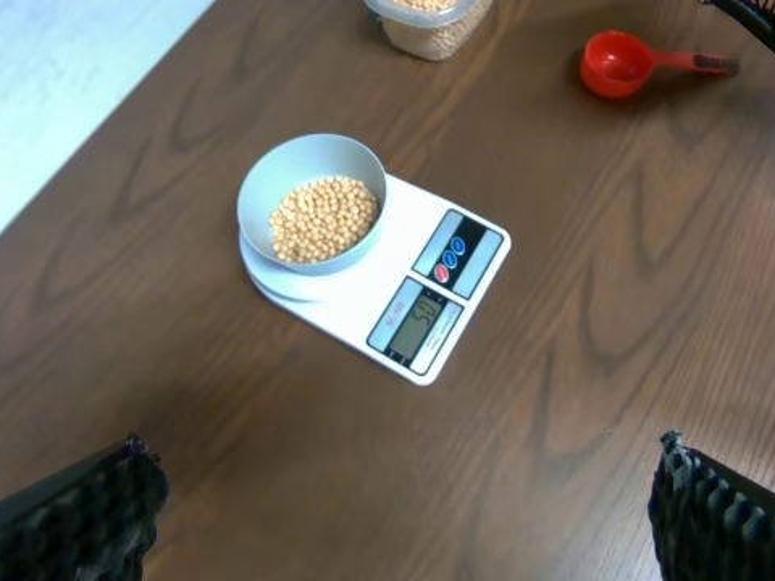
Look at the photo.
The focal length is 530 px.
how far till the fingertips are even with the scale at (394, 305)
[inches]
Estimated 12.2 inches.
Does aligning the hand with the scale at (394, 305) involve moving right? (Y/N)
N
Which way is the small round pale bluish-white bowl at (307, 158), left or right of the gripper jaws?
Left, I think.
How far forward until the jaws are level with the small round pale bluish-white bowl at (307, 158) (inches)?
About 14.8 inches.
